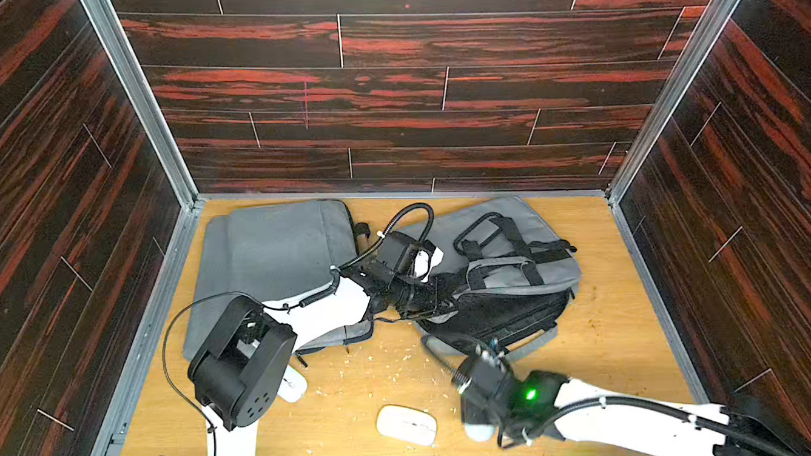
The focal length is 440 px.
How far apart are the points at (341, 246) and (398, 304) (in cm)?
30.0
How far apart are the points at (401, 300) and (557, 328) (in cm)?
40.6
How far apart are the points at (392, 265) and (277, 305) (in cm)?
23.3
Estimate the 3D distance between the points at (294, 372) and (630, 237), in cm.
93.1
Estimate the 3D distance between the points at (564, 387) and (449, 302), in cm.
30.8
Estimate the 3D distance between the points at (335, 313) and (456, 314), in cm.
33.9
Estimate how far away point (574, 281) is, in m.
0.95
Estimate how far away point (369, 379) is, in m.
0.90
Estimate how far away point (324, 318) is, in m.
0.58
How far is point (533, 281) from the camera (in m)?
0.93
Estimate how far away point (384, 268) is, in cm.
72.9
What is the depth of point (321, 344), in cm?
91.1
